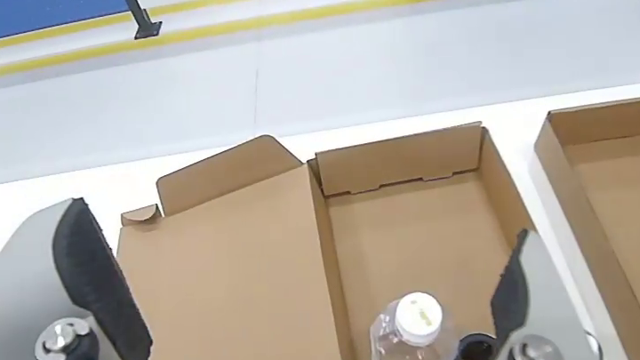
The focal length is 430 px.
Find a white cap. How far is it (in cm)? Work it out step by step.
Position in the image: (418, 312)
Edges: (419, 292), (419, 345)
Span in the image = 345 - 292 = 53 px
Physical span: about 3.5 cm
Depth = focal length * physical span / span in the image = 430 * 3.5 / 53 = 28.4 cm
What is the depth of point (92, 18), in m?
2.285
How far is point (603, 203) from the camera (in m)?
0.504
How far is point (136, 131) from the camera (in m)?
1.877
